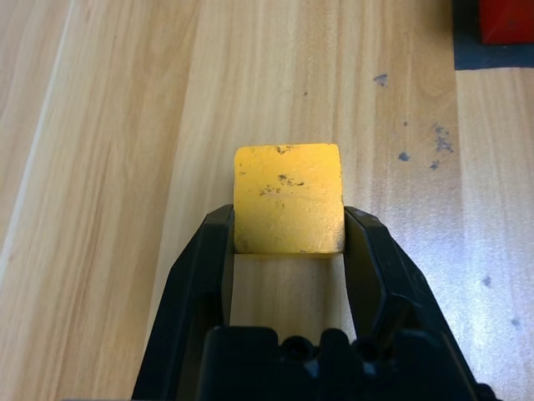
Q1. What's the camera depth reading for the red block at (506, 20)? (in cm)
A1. approx. 14.5 centimetres

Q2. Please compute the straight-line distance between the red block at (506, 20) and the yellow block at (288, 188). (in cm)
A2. approx. 12.9 centimetres

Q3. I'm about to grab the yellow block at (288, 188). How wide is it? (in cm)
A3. approx. 3.7 centimetres

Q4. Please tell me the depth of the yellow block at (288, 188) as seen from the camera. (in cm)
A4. approx. 11.3 centimetres

